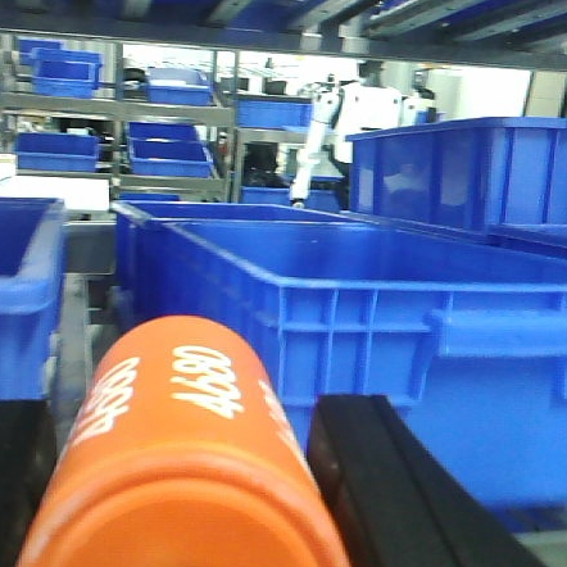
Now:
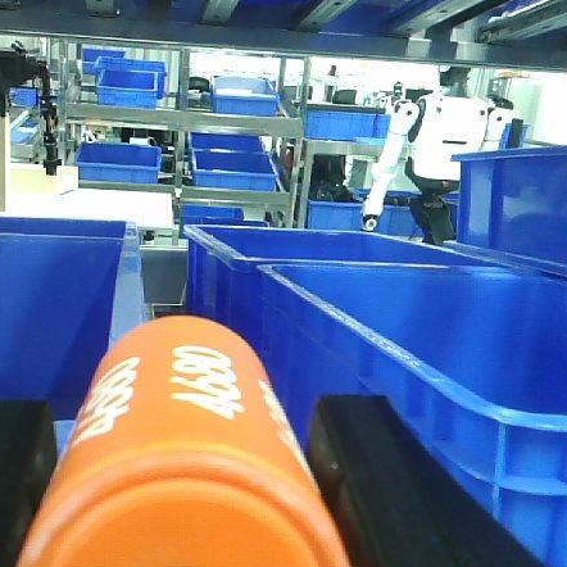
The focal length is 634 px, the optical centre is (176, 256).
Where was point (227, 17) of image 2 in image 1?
[144, 14]
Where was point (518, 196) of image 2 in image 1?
[399, 173]
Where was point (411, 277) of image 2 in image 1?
[291, 232]
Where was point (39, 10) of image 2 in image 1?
out of view
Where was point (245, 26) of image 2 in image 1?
[160, 22]
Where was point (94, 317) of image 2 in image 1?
hidden
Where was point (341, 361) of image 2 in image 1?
[212, 281]
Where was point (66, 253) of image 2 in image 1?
[1, 217]
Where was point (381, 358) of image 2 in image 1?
[232, 270]
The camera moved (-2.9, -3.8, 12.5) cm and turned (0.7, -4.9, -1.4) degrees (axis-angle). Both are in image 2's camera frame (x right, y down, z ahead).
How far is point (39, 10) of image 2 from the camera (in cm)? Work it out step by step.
Same point in image 1: out of view, so can't triangulate
Depth by eye: about 94.2 cm
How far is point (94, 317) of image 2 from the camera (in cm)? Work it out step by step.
Same point in image 1: hidden, so can't triangulate
Depth by eye: about 63.9 cm
